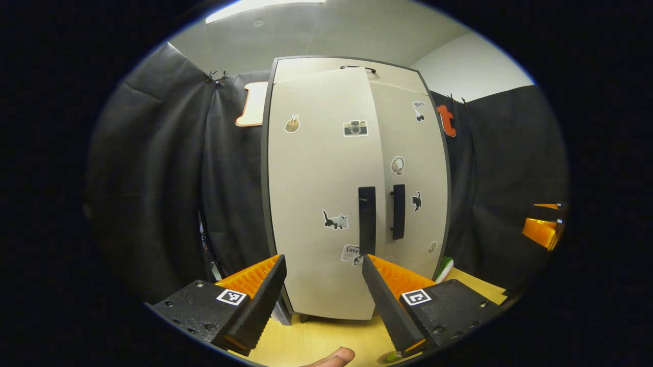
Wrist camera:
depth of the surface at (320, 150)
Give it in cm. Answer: 31.7 centimetres
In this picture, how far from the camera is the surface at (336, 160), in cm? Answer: 31.1 centimetres
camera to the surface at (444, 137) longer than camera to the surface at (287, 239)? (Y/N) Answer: Y
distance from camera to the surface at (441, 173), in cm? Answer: 37.6 centimetres
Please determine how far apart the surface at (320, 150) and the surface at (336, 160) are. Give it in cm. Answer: 4.0 centimetres
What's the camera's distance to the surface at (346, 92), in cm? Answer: 31.1 centimetres
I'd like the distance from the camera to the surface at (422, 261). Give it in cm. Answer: 36.1 centimetres
